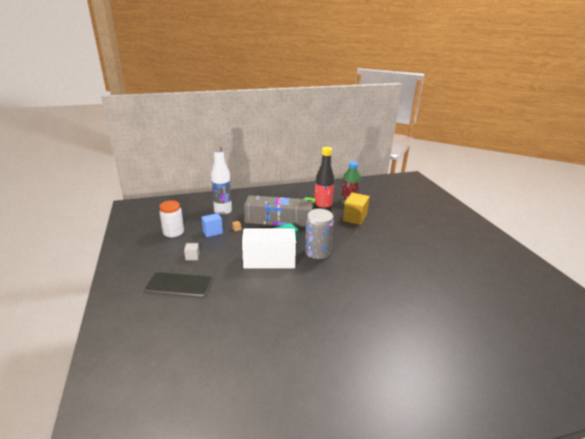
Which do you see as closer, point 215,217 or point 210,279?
point 210,279

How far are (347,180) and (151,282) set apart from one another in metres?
0.726

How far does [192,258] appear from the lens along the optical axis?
1073mm

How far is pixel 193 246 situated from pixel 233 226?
0.174m

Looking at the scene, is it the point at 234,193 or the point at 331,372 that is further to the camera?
the point at 234,193

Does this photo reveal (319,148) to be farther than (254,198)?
Yes

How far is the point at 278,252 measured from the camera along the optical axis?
1029mm

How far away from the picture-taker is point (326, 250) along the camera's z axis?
3.546ft

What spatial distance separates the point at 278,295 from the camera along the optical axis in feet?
3.140

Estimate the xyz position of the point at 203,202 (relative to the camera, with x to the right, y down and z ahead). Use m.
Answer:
(-0.320, -0.061, 1.376)

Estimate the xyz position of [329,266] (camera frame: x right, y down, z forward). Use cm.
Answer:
(10.2, 12.8, 106.9)

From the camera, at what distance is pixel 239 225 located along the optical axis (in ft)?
3.977

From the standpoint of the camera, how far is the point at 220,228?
1.190m

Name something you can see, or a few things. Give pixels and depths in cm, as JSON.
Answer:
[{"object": "bottle", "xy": [351, 181], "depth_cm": 134.1}, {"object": "cube", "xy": [191, 251], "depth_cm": 106.1}, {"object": "block", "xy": [356, 208], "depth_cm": 124.5}]

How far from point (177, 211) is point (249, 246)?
280 mm

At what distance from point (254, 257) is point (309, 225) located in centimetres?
17.2

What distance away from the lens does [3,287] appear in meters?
1.850

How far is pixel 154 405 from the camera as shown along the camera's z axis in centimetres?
69.1
